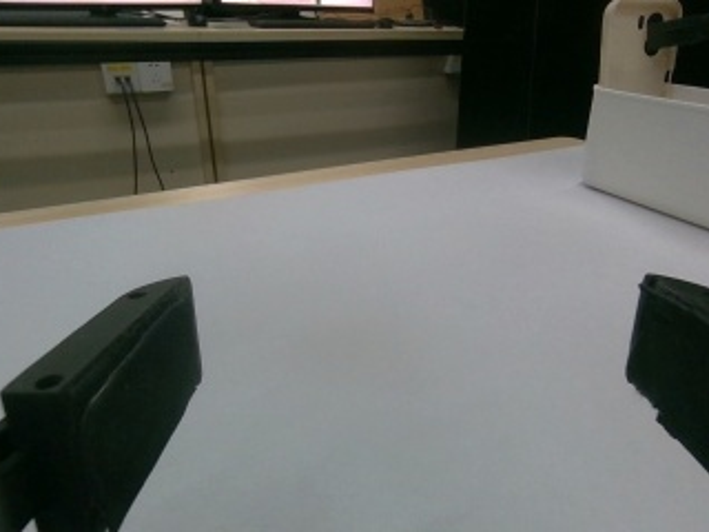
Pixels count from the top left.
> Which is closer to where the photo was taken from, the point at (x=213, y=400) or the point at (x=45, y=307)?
point at (x=213, y=400)
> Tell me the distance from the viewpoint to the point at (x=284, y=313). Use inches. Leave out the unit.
11.0
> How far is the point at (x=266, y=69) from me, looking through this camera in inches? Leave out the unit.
58.4
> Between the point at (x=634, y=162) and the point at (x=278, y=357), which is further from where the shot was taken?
point at (x=634, y=162)
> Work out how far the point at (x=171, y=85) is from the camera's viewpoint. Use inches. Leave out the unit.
53.3
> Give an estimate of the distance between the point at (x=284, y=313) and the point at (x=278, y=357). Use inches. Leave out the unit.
1.5
